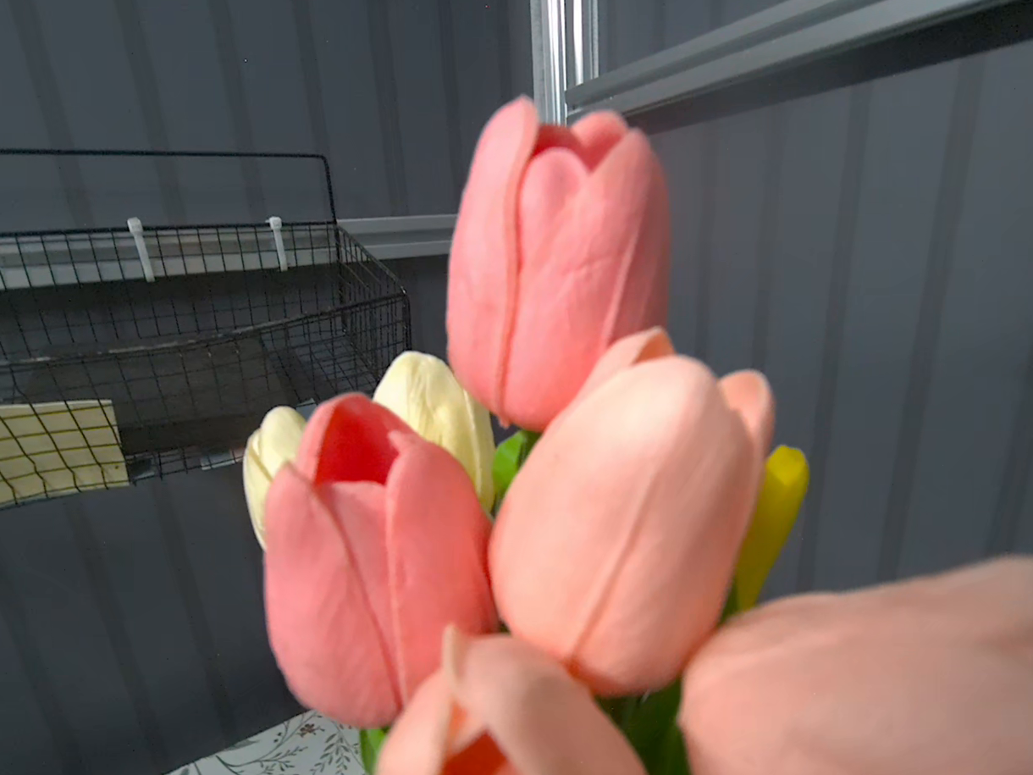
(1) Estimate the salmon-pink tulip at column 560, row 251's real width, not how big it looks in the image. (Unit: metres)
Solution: roughly 0.033 m
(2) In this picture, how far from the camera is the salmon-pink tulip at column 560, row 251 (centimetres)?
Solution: roughly 7.8 cm
